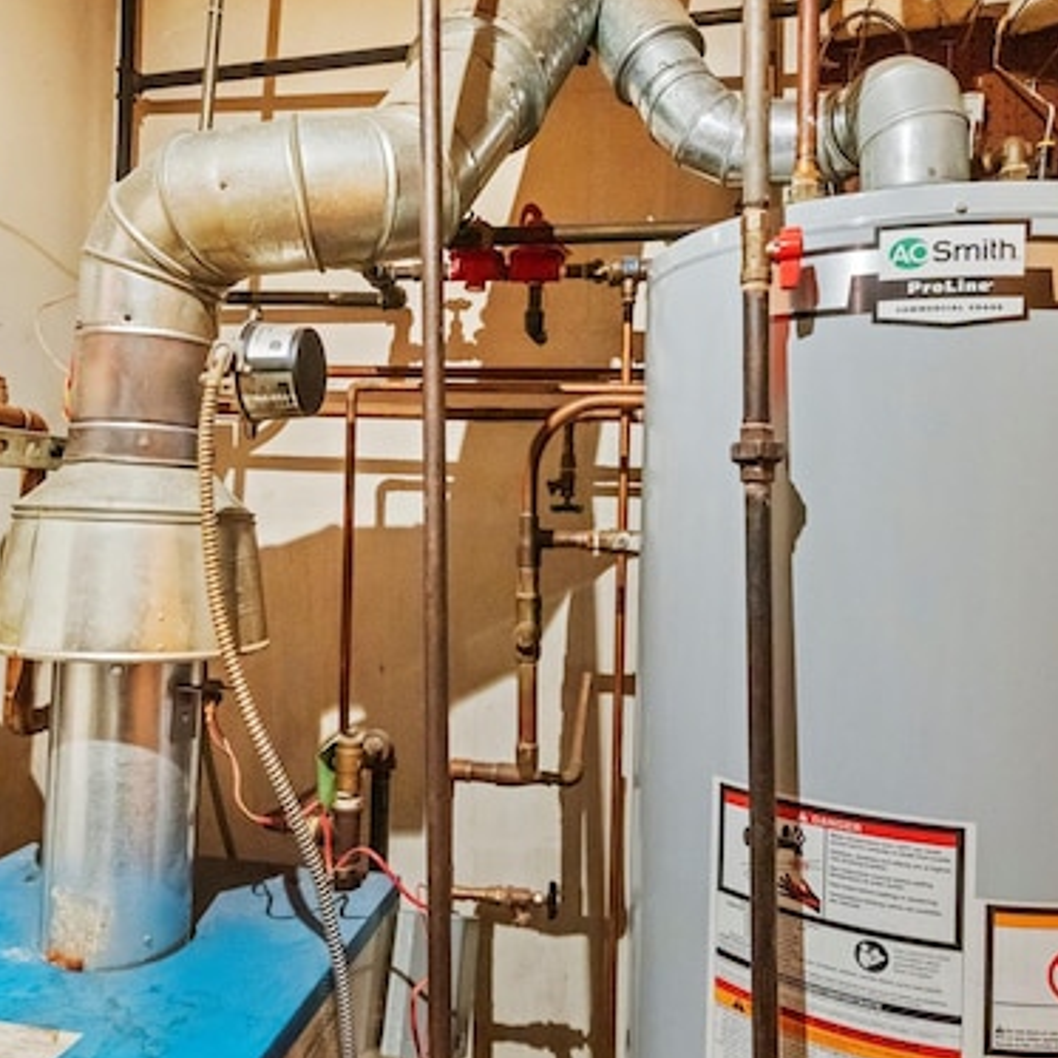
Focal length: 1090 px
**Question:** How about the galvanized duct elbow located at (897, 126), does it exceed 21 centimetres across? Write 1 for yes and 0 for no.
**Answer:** 0

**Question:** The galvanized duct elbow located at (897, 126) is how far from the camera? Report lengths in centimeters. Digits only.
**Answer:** 96.9

